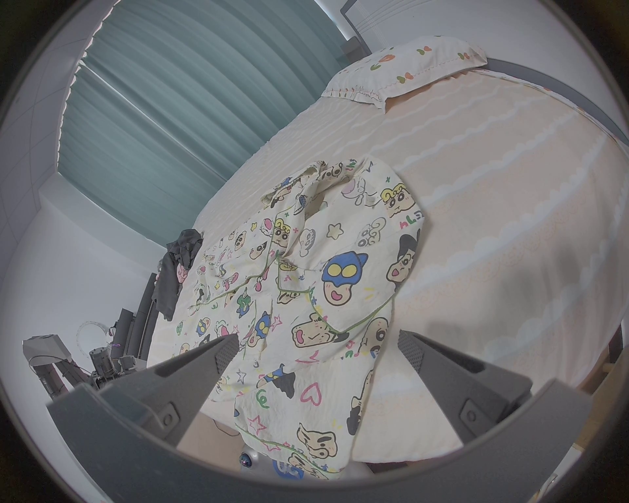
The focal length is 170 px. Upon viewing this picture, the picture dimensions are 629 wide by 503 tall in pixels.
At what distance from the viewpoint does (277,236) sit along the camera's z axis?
26.3 centimetres

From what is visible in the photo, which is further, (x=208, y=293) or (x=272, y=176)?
(x=272, y=176)

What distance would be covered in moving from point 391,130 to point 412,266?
10.77 inches

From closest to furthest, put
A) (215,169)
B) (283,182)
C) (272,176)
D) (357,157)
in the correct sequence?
(357,157), (283,182), (272,176), (215,169)

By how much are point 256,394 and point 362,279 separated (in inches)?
6.51

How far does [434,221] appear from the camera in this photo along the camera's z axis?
147 millimetres

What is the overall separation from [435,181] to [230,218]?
62.1 cm

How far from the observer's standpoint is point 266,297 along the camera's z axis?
0.23 metres

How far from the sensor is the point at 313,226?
0.763ft

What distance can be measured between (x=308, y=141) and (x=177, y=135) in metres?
1.55

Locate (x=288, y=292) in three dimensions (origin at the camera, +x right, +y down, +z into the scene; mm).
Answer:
(-34, 52, 210)

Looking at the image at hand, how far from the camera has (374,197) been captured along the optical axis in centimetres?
19.0

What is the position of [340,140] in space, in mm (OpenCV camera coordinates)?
(62, -259, 352)

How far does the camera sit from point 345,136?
35.1cm

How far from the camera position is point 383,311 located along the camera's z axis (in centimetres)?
13.5

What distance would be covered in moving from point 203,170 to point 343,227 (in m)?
1.87

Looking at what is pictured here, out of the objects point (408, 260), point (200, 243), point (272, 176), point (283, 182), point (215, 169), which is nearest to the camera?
point (408, 260)

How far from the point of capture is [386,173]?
181 millimetres

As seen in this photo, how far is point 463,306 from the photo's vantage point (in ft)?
0.33

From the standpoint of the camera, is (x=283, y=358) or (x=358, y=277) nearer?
(x=358, y=277)

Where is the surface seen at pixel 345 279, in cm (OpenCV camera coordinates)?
(2.7, 2.5, 14.6)

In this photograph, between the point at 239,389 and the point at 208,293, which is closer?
the point at 239,389

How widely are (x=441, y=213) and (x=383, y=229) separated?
64 mm
